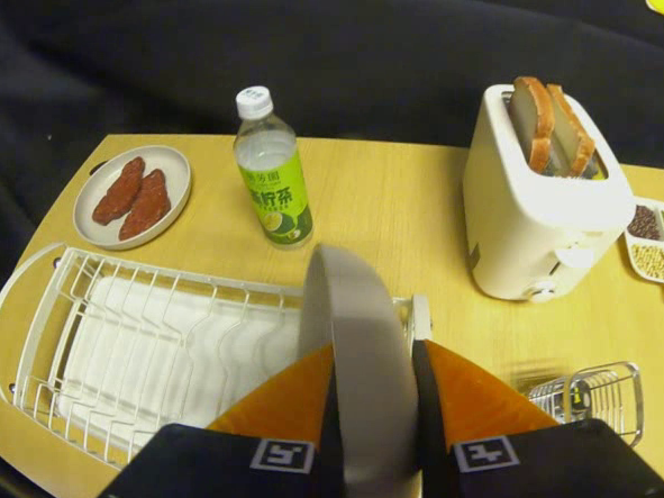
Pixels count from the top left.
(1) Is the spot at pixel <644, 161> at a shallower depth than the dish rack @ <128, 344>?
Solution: no
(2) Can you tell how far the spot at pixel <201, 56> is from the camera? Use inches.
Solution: 17.8
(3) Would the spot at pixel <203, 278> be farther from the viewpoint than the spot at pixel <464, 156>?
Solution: no
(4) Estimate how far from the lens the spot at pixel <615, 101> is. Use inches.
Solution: 18.4
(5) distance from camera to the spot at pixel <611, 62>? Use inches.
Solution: 15.6
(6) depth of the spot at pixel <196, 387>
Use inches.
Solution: 12.6
